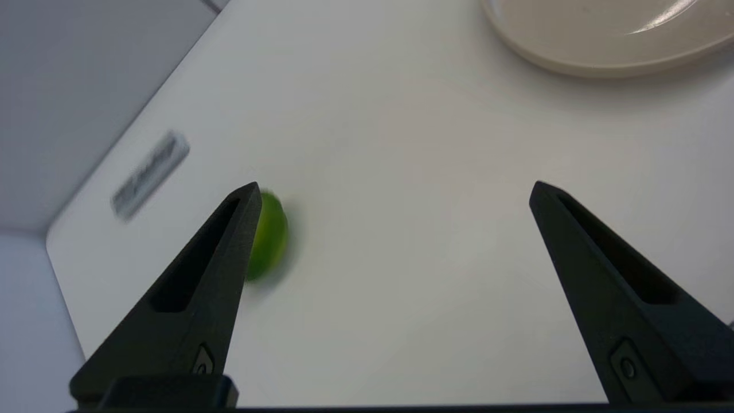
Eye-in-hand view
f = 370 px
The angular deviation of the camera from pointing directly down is 29°.
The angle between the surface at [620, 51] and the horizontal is 22°.
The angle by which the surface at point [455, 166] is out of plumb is 90°.
